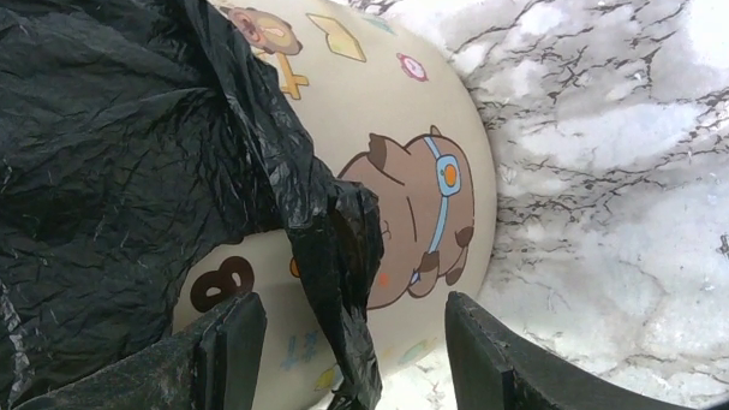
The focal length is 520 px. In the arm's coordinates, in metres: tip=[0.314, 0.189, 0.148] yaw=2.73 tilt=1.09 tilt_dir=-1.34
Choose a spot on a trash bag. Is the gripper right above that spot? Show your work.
Trash bag: pixel (84, 144)
Spot straight below the gripper: (350, 303)
Gap right in the picture ≈ -0.024 m
Gap up in the picture ≈ 0.044 m
Picture right, in the arm's axes = (cos(yaw), sin(yaw)) = (cos(2.73), sin(2.73)) = (-0.916, 0.400)
Picture up, in the arm's axes = (-sin(yaw), cos(yaw)) = (-0.400, -0.916)
Move = gap right · picture right + gap up · picture up = -0.024 · (-0.916, 0.400) + 0.044 · (-0.400, -0.916) = (0.004, -0.050) m
Target = tip + move = (0.314, 0.189) + (0.004, -0.050) = (0.318, 0.139) m
Distance to move = √(0.004² + (-0.050)²) = 0.050 m
Lined up (within 0.02 m)? 0.050 ≥ 0.02, so no
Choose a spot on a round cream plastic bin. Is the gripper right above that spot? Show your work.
Round cream plastic bin: pixel (371, 84)
Spot straight below the gripper: (350, 303)
Gap right in the picture ≈ -0.036 m (as if seen from straight overhead; perspective puts the point's pixel right of the landing spot)
Gap up in the picture ≈ 0.072 m
Picture right, in the arm's axes = (cos(yaw), sin(yaw)) = (cos(2.73), sin(2.73)) = (-0.916, 0.400)
Picture up, in the arm's axes = (-sin(yaw), cos(yaw)) = (-0.400, -0.916)
Move = gap right · picture right + gap up · picture up = -0.036 · (-0.916, 0.400) + 0.072 · (-0.400, -0.916) = (0.004, -0.080) m
Target = tip + move = (0.314, 0.189) + (0.004, -0.080) = (0.318, 0.109) m
Distance to move = √(0.004² + (-0.080)²) = 0.080 m
Lined up (within 0.02 m)? 0.080 ≥ 0.02, so no
